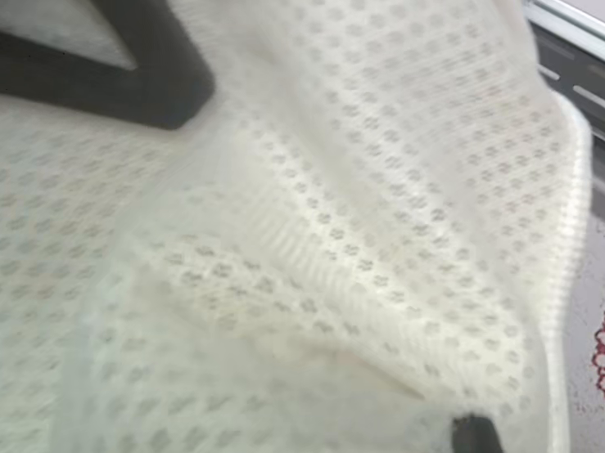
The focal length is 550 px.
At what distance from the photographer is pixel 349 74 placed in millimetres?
117

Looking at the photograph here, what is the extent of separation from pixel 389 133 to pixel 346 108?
1.1 cm

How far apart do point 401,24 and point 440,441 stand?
0.081 metres

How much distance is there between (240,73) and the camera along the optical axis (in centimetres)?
13.1

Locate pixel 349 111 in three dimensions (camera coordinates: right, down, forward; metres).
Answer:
(0.011, -0.023, 0.118)

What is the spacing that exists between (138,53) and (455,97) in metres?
0.071

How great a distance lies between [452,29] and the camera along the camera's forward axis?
126 mm

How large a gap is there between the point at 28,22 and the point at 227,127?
42 mm

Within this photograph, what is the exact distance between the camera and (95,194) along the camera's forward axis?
0.454 feet

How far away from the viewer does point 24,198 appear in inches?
5.39

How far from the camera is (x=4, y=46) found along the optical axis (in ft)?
0.401

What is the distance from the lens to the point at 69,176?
13.7 centimetres

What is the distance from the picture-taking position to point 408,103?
12.3cm

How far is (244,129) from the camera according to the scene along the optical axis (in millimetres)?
133

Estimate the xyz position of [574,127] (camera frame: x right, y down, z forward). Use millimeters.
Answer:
(79, -26, 144)

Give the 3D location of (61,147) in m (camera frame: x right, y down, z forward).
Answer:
(-0.049, -0.017, 0.135)
